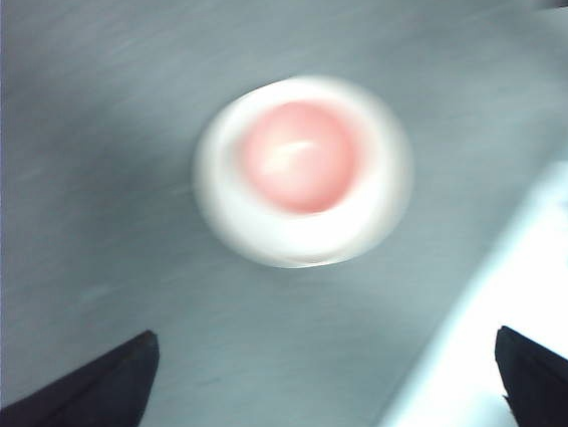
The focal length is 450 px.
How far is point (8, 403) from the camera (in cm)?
39.4
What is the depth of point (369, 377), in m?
0.44
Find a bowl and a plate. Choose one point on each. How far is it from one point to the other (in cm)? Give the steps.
Bowl: pixel (299, 156), depth ≈ 48.2 cm
Plate: pixel (371, 205), depth ≈ 47.5 cm
Gap across the image ≈ 9.2 cm
Depth gap = 48.2 - 47.5 = 0.7 cm
Distance = √(gap across the image² + depth gap²) = √(9.2² + 0.7²) = 9.2 cm
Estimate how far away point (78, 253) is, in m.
0.43
